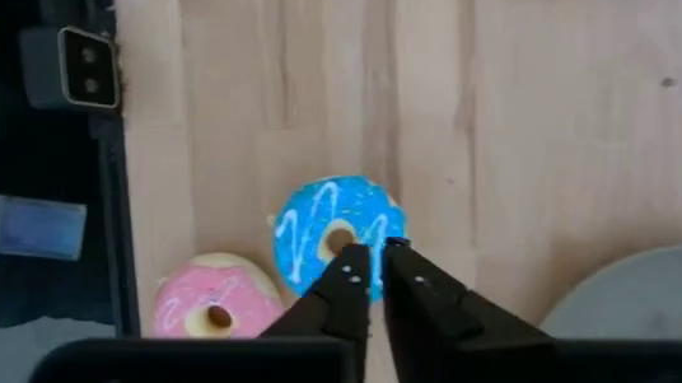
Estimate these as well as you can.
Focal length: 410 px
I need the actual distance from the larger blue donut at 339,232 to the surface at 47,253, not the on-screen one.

0.417 m

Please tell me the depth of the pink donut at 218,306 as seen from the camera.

0.259 m

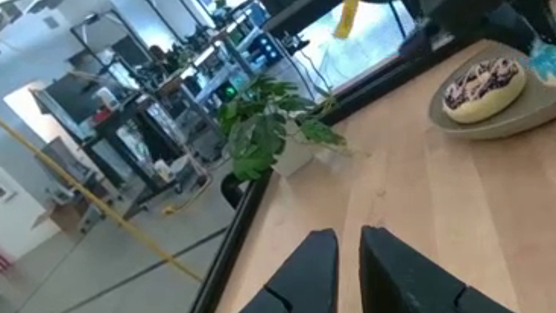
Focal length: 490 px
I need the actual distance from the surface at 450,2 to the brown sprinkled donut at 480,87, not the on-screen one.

0.145 m

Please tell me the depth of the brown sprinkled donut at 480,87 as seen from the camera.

0.455 m

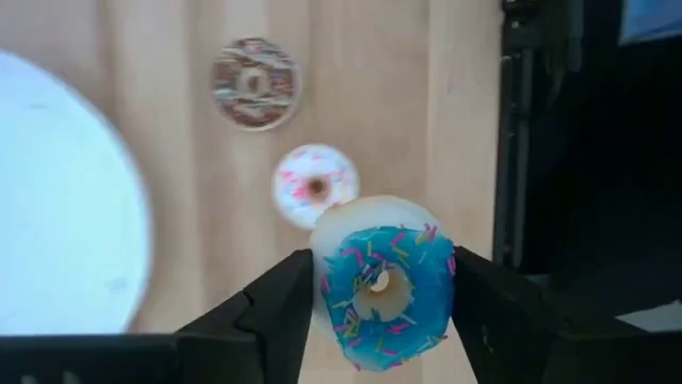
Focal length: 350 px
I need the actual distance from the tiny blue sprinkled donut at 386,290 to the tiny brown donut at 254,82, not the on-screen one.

0.135 m

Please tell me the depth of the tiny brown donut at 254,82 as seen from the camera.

0.182 m

